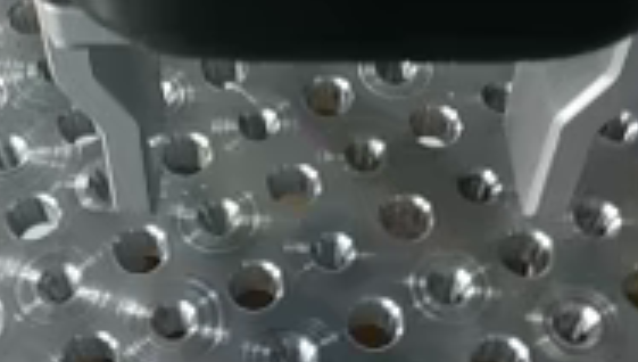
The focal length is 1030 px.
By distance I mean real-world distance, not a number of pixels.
point-to-point distance the point at x=134, y=87–the point at x=356, y=155: 0.05 metres.
farther of the point at x=182, y=339 and the point at x=110, y=97: The point at x=182, y=339.
Distance (the point at x=301, y=309, the point at x=107, y=210): 0.04 metres.
distance to the point at x=301, y=309 minus distance to the point at x=134, y=87: 0.03 metres.
range to the point at x=107, y=210: 0.18 metres.
the point at x=356, y=155 camera depth: 0.18 metres.
the point at x=486, y=356 distance to camera: 0.17 metres.
